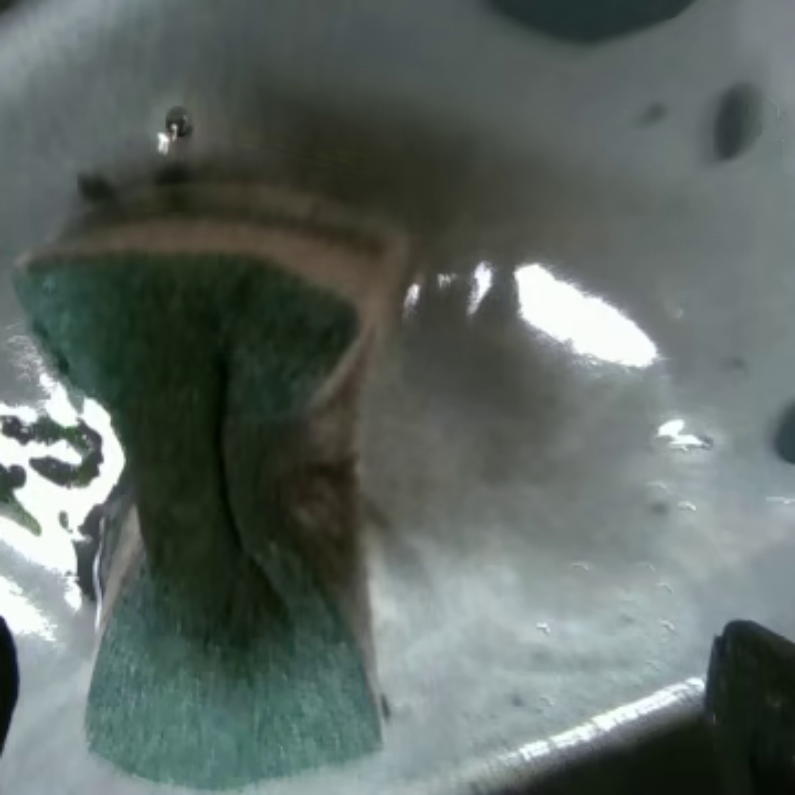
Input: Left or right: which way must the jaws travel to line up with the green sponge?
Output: left
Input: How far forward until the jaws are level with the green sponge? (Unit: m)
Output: about 0.018 m
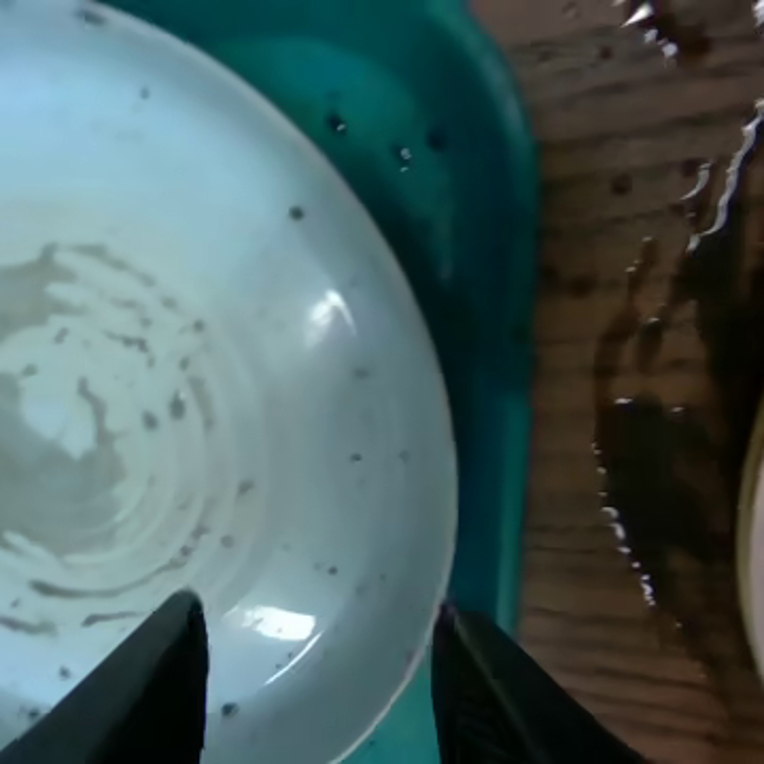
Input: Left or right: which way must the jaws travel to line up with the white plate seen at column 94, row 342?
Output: left
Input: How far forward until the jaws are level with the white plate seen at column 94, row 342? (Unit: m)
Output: about 0.070 m
